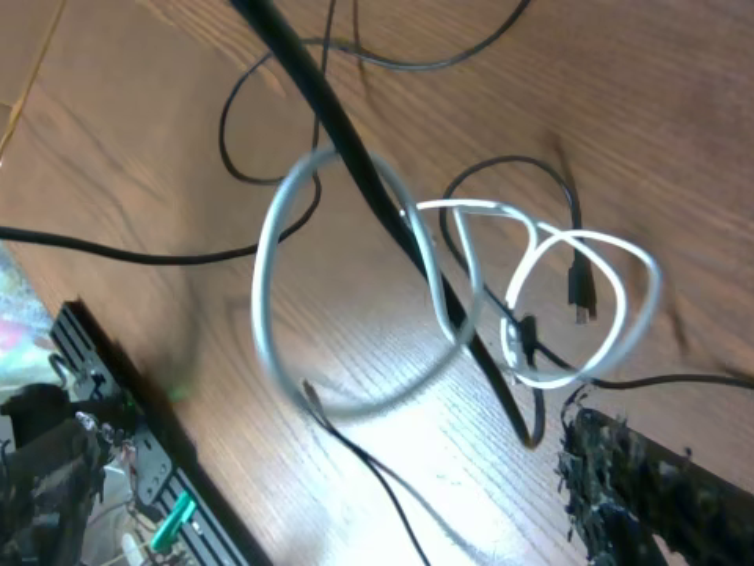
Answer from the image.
1. How far to the left or right of where the gripper is pointing is the small plug at pixel x=580, y=272?
[A] left by 18.7 cm
[B] right by 18.7 cm
[B]
